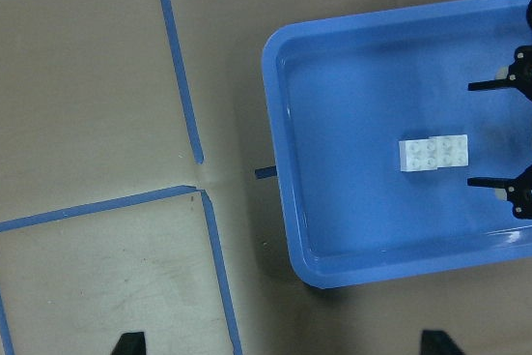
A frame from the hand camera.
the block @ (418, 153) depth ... 45.9 cm
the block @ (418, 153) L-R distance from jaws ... right 15.7 cm
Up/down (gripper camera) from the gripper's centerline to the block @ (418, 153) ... up
